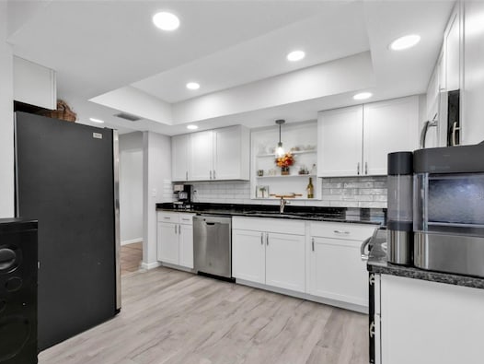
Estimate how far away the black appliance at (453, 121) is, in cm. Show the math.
Edges: (454, 89), (453, 145)
Physical size: about 28.5 cm
Size in pixels = sqrt((454 - 453)^2 + (145 - 89)^2) = 56 px
Focal length: about 260 px
Distance from the camera = focal length * physical size / size in pixels = 260 * 28.5 / 56 = 132.3 cm
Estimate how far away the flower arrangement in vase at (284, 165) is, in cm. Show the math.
Edges: (285, 153), (285, 175)
Physical size: about 31.2 cm
Size in pixels = 175 - 153 = 22 px
Distance from the camera = focal length * physical size / size in pixels = 260 * 31.2 / 22 = 368.7 cm
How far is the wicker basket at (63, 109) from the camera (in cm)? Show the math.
Edges: (49, 111), (77, 117)
Physical size: about 25.9 cm
Size in pixels = sqrt((77 - 49)^2 + (117 - 111)^2) = 29 px
Distance from the camera = focal length * physical size / size in pixels = 260 * 25.9 / 29 = 232.2 cm
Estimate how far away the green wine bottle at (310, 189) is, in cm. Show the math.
Edges: (310, 176), (310, 198)
Physical size: about 29.6 cm
Size in pixels = 198 - 176 = 22 px
Distance from the camera = focal length * physical size / size in pixels = 260 * 29.6 / 22 = 349.8 cm
